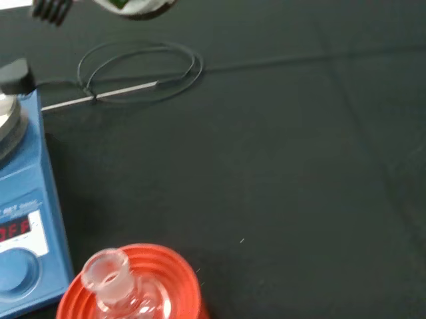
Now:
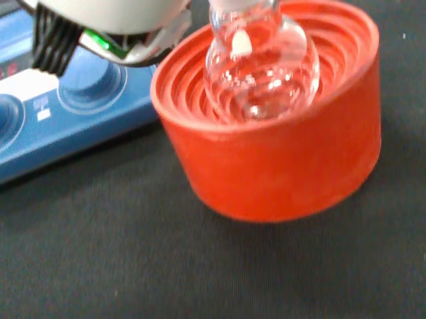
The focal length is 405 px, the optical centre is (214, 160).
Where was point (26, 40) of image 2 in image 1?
out of view
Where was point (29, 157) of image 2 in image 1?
out of view
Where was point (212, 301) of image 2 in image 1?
out of view
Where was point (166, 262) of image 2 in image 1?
out of view
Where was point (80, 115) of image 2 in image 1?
[4, 302]
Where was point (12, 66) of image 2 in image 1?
out of view
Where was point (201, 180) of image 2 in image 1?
out of view
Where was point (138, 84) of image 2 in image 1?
[50, 278]
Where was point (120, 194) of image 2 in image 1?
out of view
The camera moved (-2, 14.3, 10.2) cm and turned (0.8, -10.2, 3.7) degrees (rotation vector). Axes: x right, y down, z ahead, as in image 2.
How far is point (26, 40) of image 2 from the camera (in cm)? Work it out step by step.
Match in image 1: out of view, so can't triangulate
Depth by eye ~ 26.0 cm
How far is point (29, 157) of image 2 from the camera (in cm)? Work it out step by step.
Match in image 1: out of view, so can't triangulate
Depth by eye ~ 22.3 cm
